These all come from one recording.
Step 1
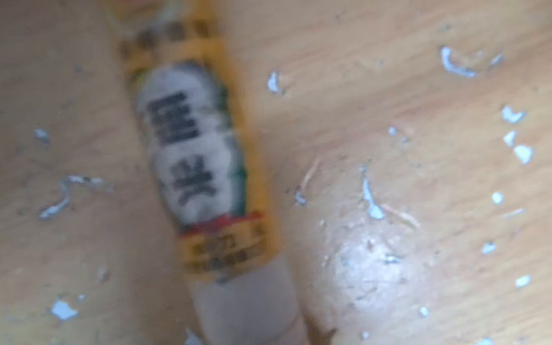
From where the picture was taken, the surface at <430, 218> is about 4 inches away.
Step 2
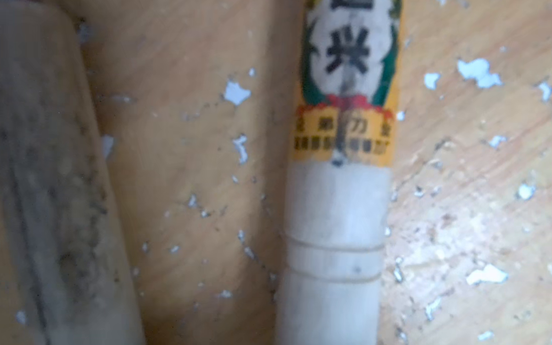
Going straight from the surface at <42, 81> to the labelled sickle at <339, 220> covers 3 inches.
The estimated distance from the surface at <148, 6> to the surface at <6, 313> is 3 inches.
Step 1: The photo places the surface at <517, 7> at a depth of 3 inches.
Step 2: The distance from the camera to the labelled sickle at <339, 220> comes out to 3 inches.
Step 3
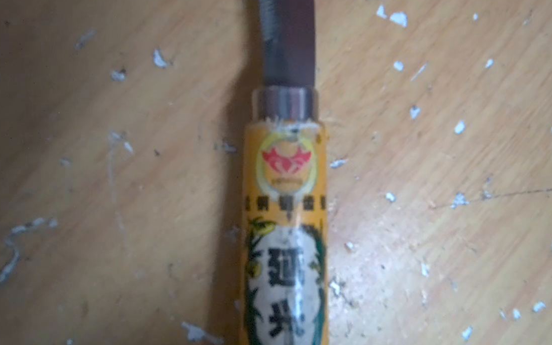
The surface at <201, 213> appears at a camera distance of 4 inches.
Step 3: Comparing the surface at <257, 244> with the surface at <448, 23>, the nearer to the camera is the surface at <257, 244>.
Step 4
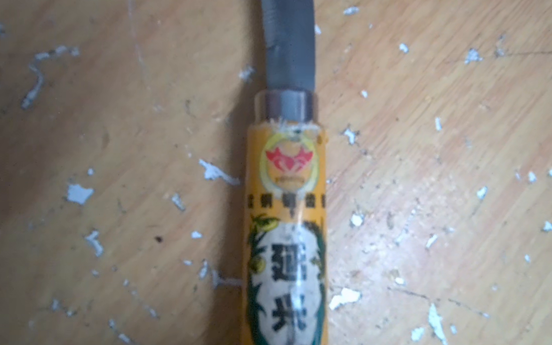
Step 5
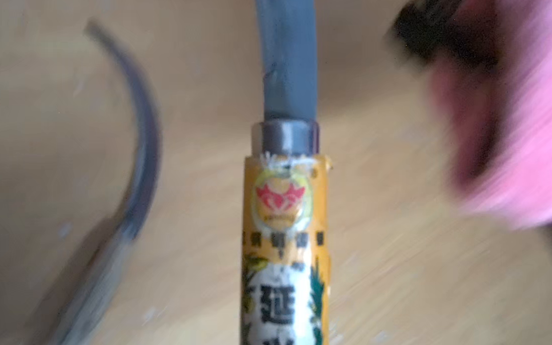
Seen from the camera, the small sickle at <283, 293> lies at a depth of 3 inches.
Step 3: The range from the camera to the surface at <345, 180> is 4 inches.
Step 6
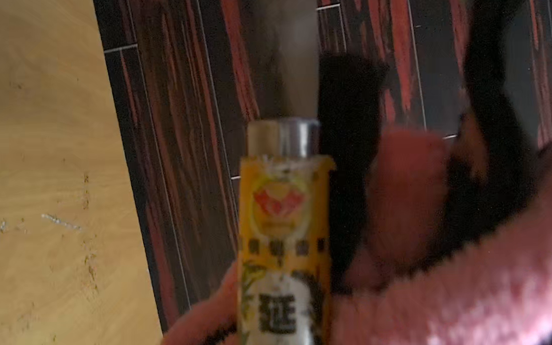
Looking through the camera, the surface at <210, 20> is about 22 inches away.
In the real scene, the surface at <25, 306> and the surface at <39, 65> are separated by 9 inches, point to point.
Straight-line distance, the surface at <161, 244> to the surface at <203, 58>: 12 inches.
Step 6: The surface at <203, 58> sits 22 inches from the camera.
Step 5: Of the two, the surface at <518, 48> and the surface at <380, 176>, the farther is the surface at <380, 176>.
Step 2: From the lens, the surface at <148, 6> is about 3 inches away.
